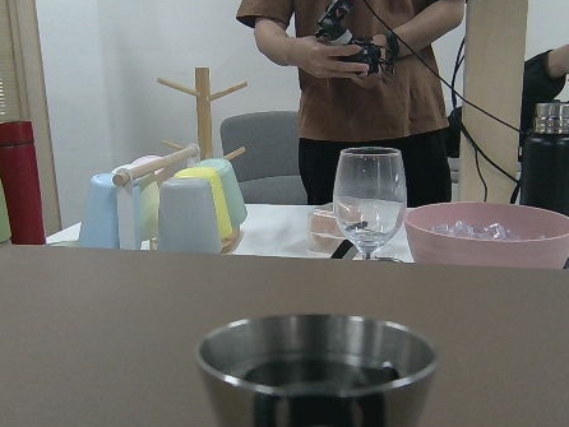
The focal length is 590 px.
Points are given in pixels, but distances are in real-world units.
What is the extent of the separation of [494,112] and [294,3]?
0.63m

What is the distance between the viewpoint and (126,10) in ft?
8.36

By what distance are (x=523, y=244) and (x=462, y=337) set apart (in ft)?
0.92

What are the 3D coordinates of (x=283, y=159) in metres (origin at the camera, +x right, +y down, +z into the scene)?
(-0.003, -0.213, 2.358)

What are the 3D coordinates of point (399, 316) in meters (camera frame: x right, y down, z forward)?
(0.083, 0.075, 0.432)

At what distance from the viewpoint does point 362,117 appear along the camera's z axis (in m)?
1.48

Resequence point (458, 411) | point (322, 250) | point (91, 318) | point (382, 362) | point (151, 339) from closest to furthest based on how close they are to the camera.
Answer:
point (382, 362), point (458, 411), point (151, 339), point (91, 318), point (322, 250)

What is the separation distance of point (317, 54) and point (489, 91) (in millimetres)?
426

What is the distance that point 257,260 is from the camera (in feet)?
1.86

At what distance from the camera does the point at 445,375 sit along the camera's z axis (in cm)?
34.9

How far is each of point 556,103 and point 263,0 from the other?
0.85 metres

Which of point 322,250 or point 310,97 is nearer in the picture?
point 322,250

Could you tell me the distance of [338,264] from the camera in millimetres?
549

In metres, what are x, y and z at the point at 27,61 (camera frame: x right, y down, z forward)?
(-0.816, -0.482, 1.862)

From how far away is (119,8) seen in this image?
2549mm

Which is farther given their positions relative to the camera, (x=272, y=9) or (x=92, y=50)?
(x=92, y=50)

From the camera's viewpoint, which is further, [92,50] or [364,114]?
[92,50]

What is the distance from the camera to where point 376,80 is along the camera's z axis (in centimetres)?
145.0

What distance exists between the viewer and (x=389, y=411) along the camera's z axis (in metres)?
0.15

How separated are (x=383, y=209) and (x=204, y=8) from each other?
212.8 centimetres

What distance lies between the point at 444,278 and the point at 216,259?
0.21 m

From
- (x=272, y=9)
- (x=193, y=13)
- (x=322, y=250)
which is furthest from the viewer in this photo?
(x=193, y=13)

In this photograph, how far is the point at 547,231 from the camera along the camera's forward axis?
75.6 cm
